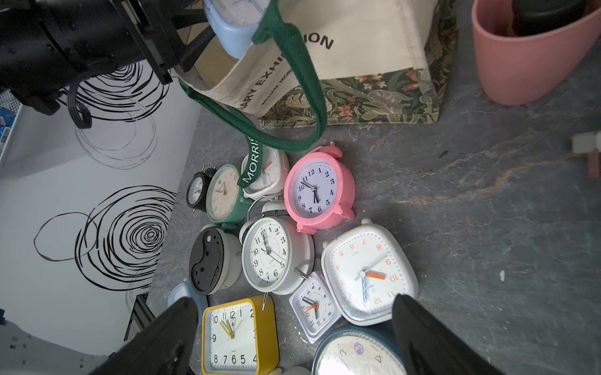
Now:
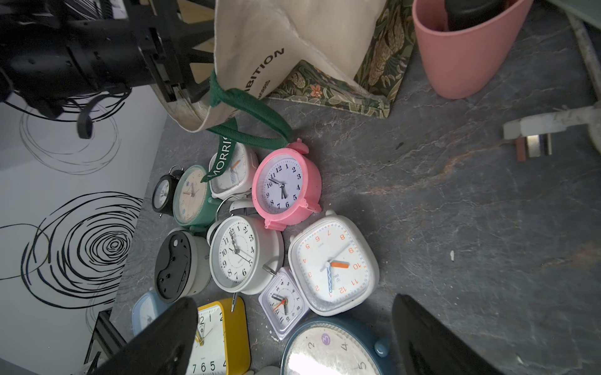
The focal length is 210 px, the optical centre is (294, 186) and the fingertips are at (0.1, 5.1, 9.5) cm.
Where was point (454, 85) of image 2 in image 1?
[513, 91]
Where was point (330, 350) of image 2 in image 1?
[363, 360]
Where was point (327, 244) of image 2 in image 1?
[362, 253]
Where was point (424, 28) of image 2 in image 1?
[484, 31]
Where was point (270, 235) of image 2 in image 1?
[302, 238]
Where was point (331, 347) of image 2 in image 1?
[364, 358]
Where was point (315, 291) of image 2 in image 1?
[349, 299]
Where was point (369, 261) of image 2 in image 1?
[408, 274]
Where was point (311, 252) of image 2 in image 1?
[345, 259]
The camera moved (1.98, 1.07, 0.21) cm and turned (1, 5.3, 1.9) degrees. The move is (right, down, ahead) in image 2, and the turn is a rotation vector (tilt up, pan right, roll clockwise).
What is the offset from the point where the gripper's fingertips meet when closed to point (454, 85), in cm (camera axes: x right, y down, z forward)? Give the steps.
Same point in image 1: (513, 91)
Lens distortion: small
With the camera's turn undone = (513, 91) rotated by (-1, -5.3, -1.9) degrees = (472, 97)
Parallax in x = 472 − 454 = 18 px
Pixels from centre = 472 − 294 = 178 px
Depth = (focal length × move right − pixels from centre × move ahead) / parallax = (210 × 1.98 − 178 × 0.21) / 18 = (415.8 − 37.38) / 18 = 378.42 / 18 = 21.0 cm
Right of the camera ≈ 16.1 cm
Down from the camera ≈ -9.6 cm
Offset = (right, down, depth) − fingertips = (16.1, -9.6, 21.0) − (0.1, 5.1, 9.5) = (16.0, -14.7, 11.5) cm
Between the fingers? no
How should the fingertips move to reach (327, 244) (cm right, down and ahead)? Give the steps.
Same point in image 1: (362, 253)
Lens distortion: small
With the camera's turn undone = (362, 253) rotated by (-1, -5.3, -1.9) degrees = (344, 253)
Parallax in x = 344 − 327 = 17 px
Pixels from centre = 344 − 294 = 50 px
Depth = (focal length × move right − pixels from centre × move ahead) / parallax = (210 × 1.98 − 50 × 0.21) / 17 = (415.8 − 10.5) / 17 = 405.3 / 17 = 23.8 cm
Right of the camera ≈ 3.8 cm
Down from the camera ≈ 6.1 cm
Offset = (right, down, depth) − fingertips = (3.8, 6.1, 23.8) − (0.1, 5.1, 9.5) = (3.7, 1.0, 14.3) cm
Between the fingers? no
